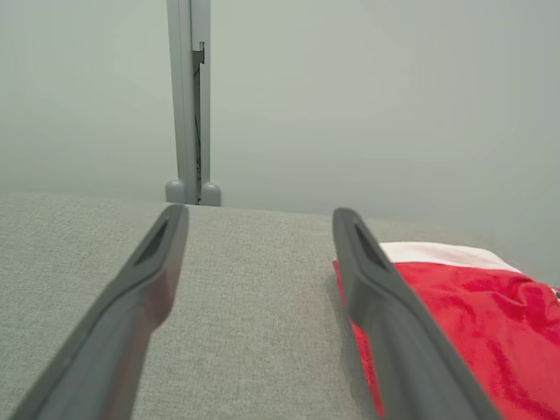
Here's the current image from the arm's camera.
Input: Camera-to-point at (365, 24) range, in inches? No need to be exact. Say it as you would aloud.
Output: Twenty-two inches
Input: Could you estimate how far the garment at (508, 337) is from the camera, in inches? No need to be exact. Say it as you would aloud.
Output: Nine inches
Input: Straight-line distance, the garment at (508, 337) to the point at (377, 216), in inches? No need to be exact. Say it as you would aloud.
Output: Twenty inches
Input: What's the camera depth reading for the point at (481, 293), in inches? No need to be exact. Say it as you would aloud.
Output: Ten inches
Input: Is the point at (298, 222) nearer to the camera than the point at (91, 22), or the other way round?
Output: The point at (298, 222)
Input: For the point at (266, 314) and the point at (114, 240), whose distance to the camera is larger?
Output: The point at (114, 240)
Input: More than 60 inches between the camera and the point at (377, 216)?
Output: No
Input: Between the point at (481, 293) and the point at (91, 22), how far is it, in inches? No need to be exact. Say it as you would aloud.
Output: Twenty-six inches
